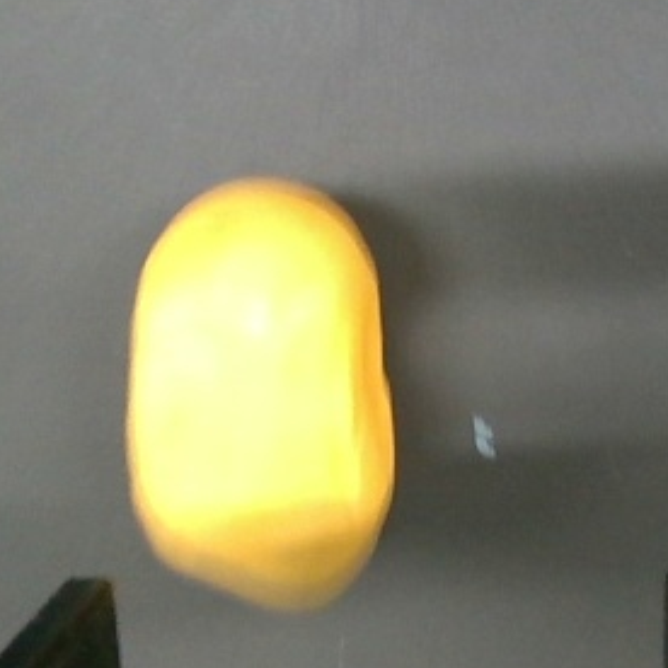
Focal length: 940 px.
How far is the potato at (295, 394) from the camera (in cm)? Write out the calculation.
Physical size ≈ 5.5 cm
Endpoints: (127, 394), (390, 394)
Size in pixels = 390 − 127 = 263 px
Distance from the camera = focal length × physical size ÷ size in pixels = 940 × 5.5 ÷ 263 = 19.7 cm
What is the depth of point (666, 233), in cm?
22.8
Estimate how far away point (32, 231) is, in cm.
22.9
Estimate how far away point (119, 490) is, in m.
0.243
